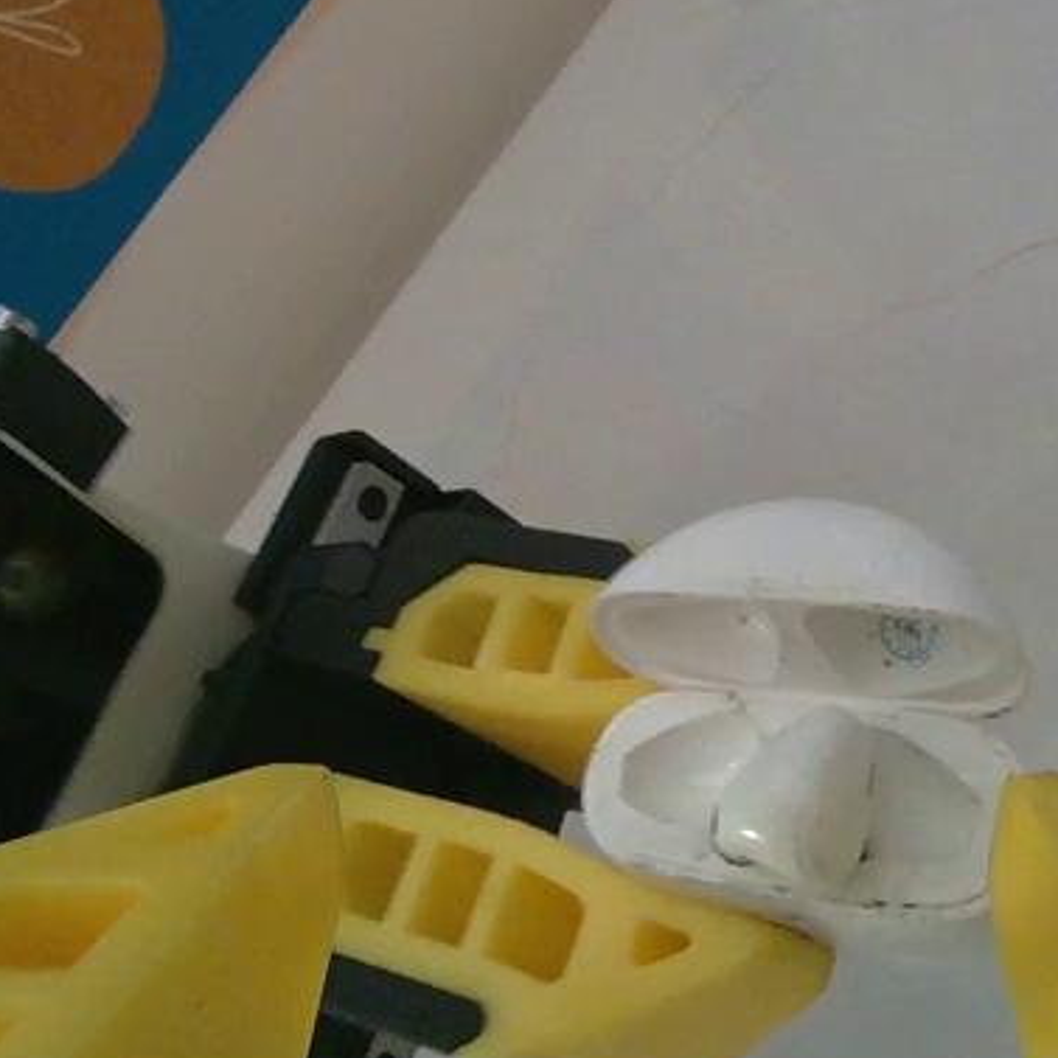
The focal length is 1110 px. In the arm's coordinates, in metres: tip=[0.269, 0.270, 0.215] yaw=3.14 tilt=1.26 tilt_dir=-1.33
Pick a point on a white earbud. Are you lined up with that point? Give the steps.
White earbud: pixel (789, 818)
Where the gripper would land if it went straight down: (773, 875)
Error right in the picture ~ 0.004 m
Error up in the picture ~ 0.005 m
Picture right, in the arm's axes = (cos(yaw), sin(yaw)) = (cos(3.14), sin(3.14)) = (-1.000, 0.002)
Picture up, in the arm's axes = (-sin(yaw), cos(yaw)) = (-0.002, -1.000)
Move = error right * picture right + error up * picture up = 0.004 * (-1.000, 0.002) + 0.005 * (-0.002, -1.000) = (-0.004, -0.005) m
Goal = tip + move = (0.269, 0.270) + (-0.004, -0.005) = (0.265, 0.265) m
Distance to move = sqrt((-0.004)**2 + (-0.005)**2) = 0.006 m
Lined up (within 0.02 m)? 0.006 < 0.02, so yes
